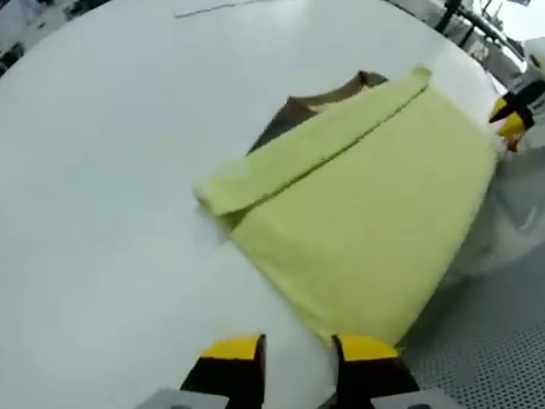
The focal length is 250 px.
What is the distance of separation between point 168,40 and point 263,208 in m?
0.340

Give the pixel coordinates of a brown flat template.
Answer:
[310,106]

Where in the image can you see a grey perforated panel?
(498,364)

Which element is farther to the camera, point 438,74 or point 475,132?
point 438,74

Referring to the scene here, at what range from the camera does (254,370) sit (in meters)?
0.074

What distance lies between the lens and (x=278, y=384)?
12.7 cm

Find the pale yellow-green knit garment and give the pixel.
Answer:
[363, 206]

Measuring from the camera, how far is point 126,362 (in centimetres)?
12.4

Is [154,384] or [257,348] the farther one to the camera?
[154,384]

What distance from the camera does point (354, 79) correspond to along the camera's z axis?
0.910ft

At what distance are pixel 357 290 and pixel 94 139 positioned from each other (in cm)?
28.6

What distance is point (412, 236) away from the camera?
0.177m

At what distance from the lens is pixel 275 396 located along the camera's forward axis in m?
0.123

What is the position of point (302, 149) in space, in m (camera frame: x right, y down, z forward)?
(0.025, -0.046, 0.206)

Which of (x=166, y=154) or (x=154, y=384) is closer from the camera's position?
(x=154, y=384)

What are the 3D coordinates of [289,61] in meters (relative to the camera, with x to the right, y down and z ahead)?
(0.018, -0.185, 0.285)

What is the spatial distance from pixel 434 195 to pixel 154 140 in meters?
0.266

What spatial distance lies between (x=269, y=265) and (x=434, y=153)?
0.212 metres

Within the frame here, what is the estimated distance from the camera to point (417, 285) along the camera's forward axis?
159 mm

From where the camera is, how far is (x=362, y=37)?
0.366 m
